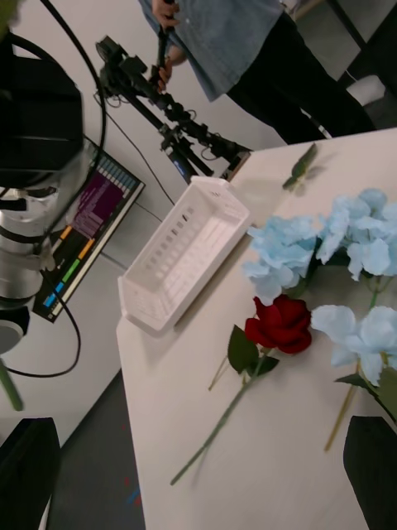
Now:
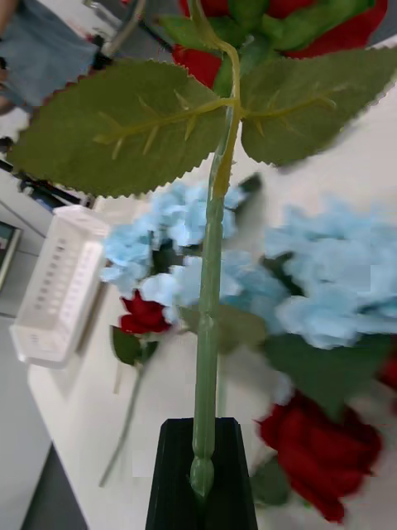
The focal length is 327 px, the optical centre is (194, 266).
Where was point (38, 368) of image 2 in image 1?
[130, 325]
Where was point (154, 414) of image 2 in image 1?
[252, 440]
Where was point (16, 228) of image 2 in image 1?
[140, 182]
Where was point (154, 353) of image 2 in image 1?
[270, 371]
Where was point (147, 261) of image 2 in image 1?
[302, 270]
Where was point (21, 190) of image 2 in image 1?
[164, 149]
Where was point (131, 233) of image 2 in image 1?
[290, 231]
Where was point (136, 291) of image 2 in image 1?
[275, 298]
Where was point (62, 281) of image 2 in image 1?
[177, 250]
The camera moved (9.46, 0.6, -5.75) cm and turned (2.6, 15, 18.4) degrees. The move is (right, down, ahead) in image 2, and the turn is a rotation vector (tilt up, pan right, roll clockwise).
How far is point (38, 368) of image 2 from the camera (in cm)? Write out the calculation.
In image 1: (130, 325)
Lens distortion: small
Corrected for the turn = (130, 325) rotated by (-2.6, -15, -18.4) degrees = (62, 379)
Shift in x = 62 − 38 = 24 px
Pixels from centre = 62 − 194 = -132 px
Depth = (focal length × move right − pixels from centre × move ahead) / shift = (327 × 9.46 − (-132) × (-5.75)) / 24 = (3093.42 − 759) / 24 = 2334.42 / 24 = 97.3 cm
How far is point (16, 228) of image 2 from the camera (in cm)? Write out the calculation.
In image 1: (140, 182)
Lens distortion: small
Corrected for the turn = (140, 182) rotated by (-2.6, -15, -18.4) degrees = (24, 228)
Shift in x = 24 − 16 = 8 px, too small to triangulate
Estimated depth ≈ 214.1 cm
